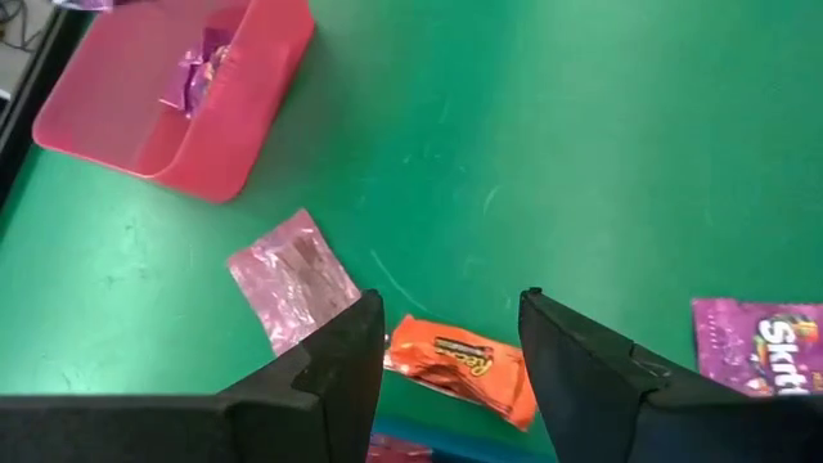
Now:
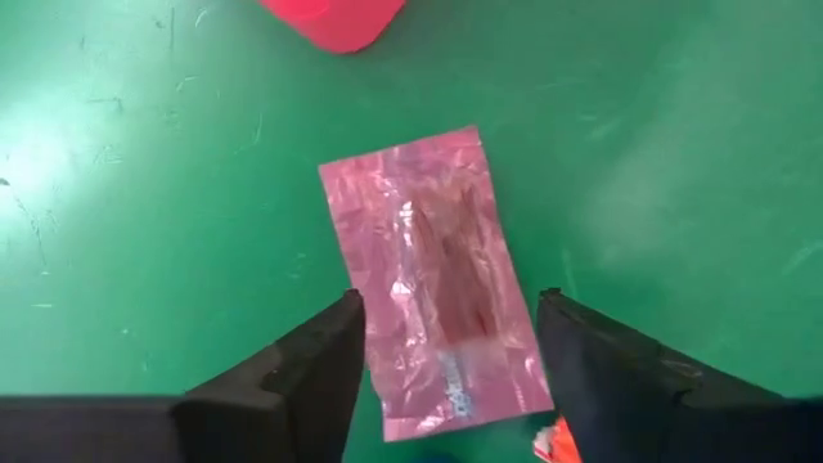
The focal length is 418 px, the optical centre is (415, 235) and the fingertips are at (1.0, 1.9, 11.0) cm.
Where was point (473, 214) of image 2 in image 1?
[314, 252]
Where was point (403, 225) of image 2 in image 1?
[277, 273]
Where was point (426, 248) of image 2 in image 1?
[293, 279]
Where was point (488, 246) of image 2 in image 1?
[326, 265]
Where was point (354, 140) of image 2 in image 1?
[242, 241]
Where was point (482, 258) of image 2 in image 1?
[324, 272]
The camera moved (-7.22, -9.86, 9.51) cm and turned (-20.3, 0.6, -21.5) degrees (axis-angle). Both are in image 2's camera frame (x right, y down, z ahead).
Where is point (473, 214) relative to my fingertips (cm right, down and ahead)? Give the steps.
In image 1: (314, 252)
Lens distortion: small
With the camera's turn undone = (314, 252) rotated by (20.3, -0.6, 21.5) degrees = (332, 60)
Shift in y = 60 - 214 = -154 px
Pixels from centre = 60 - 235 = -175 px
Depth = (focal length * move down - pixels from centre * move ahead) / shift = (418 * (-9.86) - (-175) * 9.51) / (-154) = (-4121.48 - (-1664.25)) / (-154) = -2457.23 / (-154) = 16.0 cm
Right of the camera = (x - centre x) * depth / focal length = (473 - 415) * 16.0 / 418 = 2.2 cm
Down from the camera = (y - centre y) * depth / focal length = (214 - 235) * 16.0 / 418 = -0.8 cm
From the fingertips = (right, down, depth) - fingertips = (2.2, -0.8, 16.0) - (1.0, 1.9, 11.0) = (1.2, -2.7, 5.0) cm
If I closed now, would that point be between the fingertips? no
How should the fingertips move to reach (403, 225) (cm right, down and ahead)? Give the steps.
In image 1: (277, 273)
Lens distortion: small
With the camera's turn undone = (277, 273) rotated by (20.3, -0.6, 21.5) degrees = (289, 67)
Shift in y = 67 - 225 = -158 px
Pixels from centre = 67 - 235 = -168 px
Depth = (focal length * move down - pixels from centre * move ahead) / shift = (418 * (-9.86) - (-168) * 9.51) / (-158) = (-4121.48 - (-1597.68)) / (-158) = -2523.8 / (-158) = 16.0 cm
Right of the camera = (x - centre x) * depth / focal length = (403 - 415) * 16.0 / 418 = -0.5 cm
Down from the camera = (y - centre y) * depth / focal length = (225 - 235) * 16.0 / 418 = -0.4 cm
From the fingertips = (right, down, depth) - fingertips = (-0.5, -0.4, 16.0) - (1.0, 1.9, 11.0) = (-1.5, -2.3, 5.0) cm
If I closed now, would that point be between the fingertips? no
